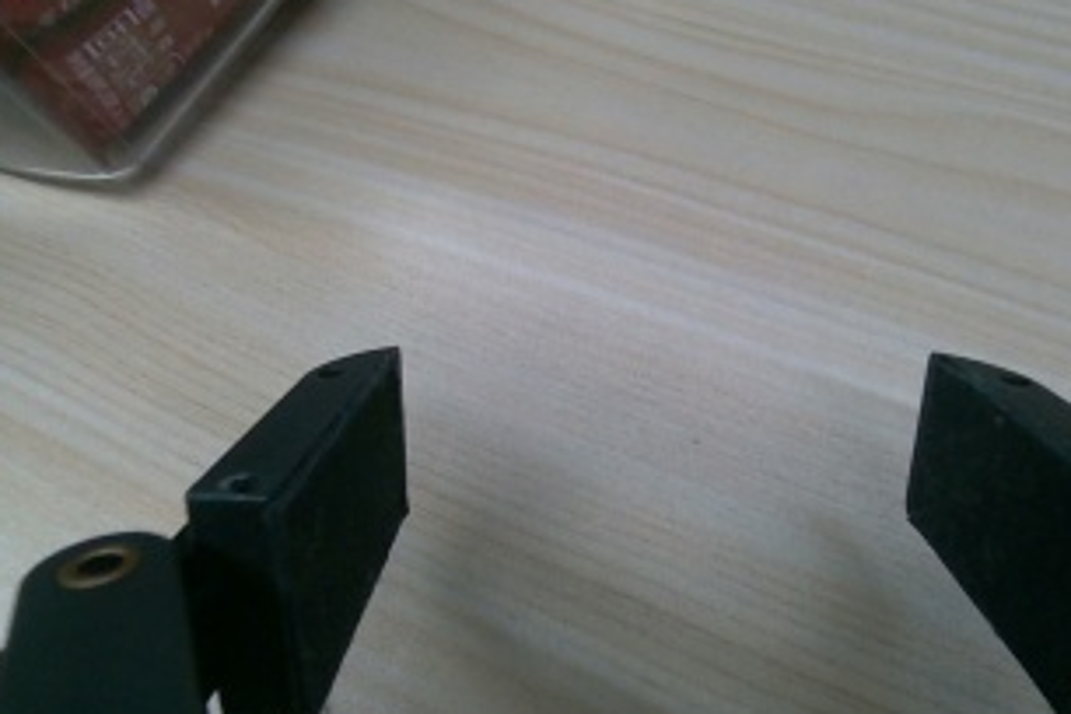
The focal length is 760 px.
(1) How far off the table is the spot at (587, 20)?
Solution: Measured up from the table, the spot at (587, 20) is at 0 millimeters.
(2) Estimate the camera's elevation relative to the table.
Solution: The camera is 113 millimeters above the table.
